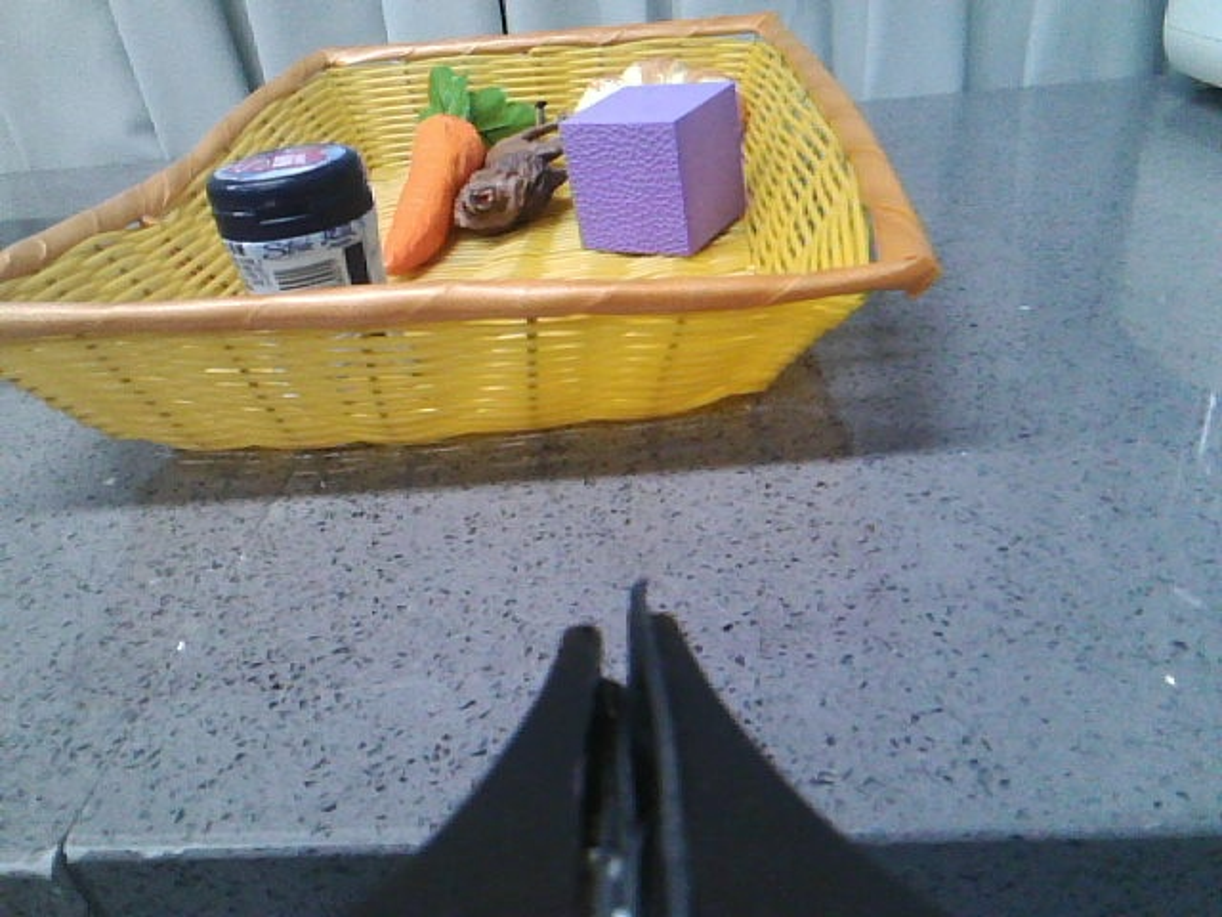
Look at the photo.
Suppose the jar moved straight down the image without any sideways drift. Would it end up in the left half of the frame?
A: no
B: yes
B
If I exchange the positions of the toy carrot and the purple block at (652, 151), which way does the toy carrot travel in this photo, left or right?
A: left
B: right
B
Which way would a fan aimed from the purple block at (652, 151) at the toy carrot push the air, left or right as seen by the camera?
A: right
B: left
B
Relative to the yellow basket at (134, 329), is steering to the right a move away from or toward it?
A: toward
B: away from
B
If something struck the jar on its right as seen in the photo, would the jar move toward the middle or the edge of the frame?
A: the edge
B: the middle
A
